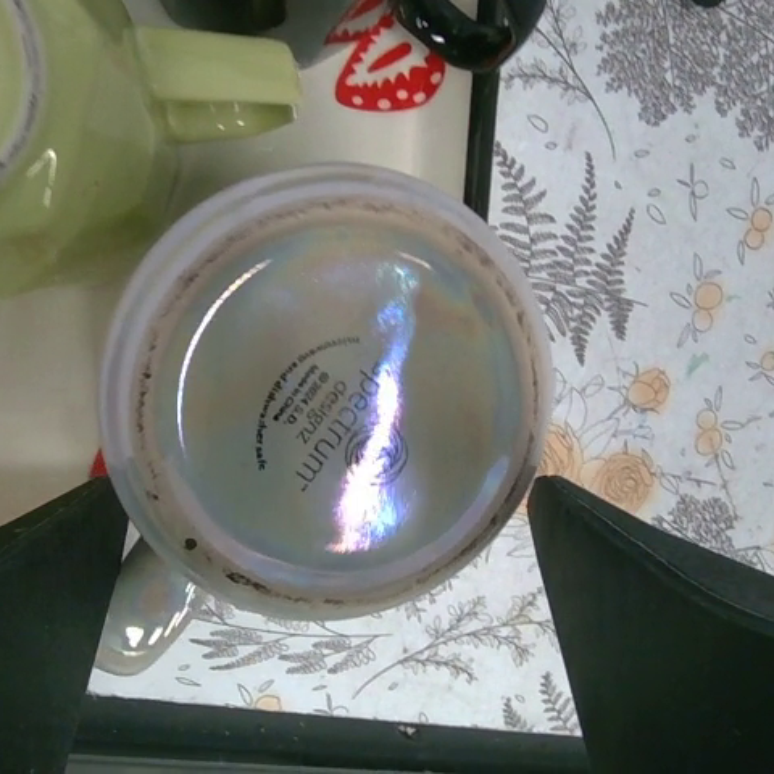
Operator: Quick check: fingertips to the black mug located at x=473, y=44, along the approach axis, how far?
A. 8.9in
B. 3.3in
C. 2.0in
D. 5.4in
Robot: D. 5.4in
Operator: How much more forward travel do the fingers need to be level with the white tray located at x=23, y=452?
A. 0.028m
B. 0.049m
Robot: B. 0.049m
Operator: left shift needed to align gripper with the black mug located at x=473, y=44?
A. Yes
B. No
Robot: B. No
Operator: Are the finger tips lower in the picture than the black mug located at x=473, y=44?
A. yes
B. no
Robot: A. yes
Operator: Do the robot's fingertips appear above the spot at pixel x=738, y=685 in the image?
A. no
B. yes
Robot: B. yes
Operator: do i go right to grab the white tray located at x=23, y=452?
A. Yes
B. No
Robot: B. No
